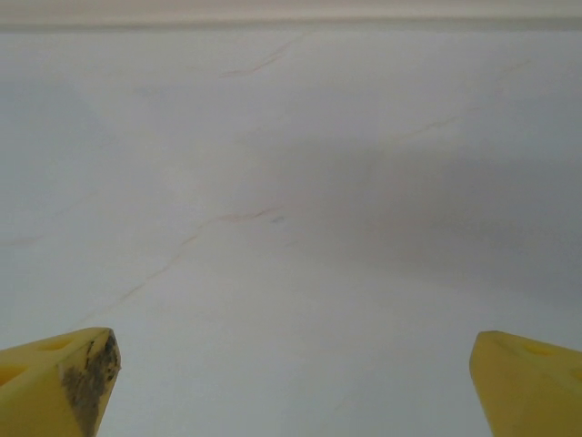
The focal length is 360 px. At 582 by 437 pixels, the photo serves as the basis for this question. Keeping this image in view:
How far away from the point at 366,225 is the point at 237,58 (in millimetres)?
235

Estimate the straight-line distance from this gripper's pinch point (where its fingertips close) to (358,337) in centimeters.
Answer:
16.4

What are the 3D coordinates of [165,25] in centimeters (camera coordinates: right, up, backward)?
(-14.9, 23.3, -42.9)

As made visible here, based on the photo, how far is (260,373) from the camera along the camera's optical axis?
24.4cm

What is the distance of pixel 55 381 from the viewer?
71mm

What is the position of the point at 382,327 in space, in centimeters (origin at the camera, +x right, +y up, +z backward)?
(6.4, -7.4, -24.4)

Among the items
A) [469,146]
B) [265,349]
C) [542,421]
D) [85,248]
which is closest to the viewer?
[542,421]

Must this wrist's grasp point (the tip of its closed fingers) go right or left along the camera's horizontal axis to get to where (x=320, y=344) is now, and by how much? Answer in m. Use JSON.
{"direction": "right", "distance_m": 0.020}

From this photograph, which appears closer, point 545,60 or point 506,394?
point 506,394

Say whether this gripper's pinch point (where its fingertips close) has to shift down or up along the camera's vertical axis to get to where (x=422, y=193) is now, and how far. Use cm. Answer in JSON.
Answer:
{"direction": "up", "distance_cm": 5.3}

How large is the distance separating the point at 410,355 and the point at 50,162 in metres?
0.381

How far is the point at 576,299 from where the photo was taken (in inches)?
9.06

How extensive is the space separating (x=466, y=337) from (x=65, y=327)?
0.981 ft

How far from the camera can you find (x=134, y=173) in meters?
0.338

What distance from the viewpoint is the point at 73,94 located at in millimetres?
404

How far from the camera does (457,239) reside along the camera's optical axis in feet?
0.852

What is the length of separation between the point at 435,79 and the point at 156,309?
1.022 feet

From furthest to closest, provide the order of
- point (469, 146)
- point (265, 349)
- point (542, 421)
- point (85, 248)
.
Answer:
point (85, 248) > point (469, 146) > point (265, 349) > point (542, 421)

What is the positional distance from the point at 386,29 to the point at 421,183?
182 mm

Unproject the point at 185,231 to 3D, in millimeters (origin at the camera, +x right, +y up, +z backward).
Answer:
(-87, -11, -302)

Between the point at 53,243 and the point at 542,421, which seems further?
the point at 53,243

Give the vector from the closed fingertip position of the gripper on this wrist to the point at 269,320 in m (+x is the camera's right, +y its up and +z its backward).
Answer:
(-0.016, -0.040, -0.165)

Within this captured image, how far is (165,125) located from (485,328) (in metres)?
0.328

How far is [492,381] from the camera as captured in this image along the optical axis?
0.278ft

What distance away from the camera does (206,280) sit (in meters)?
0.280

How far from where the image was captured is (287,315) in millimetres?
258

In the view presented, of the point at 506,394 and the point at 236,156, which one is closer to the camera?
the point at 506,394
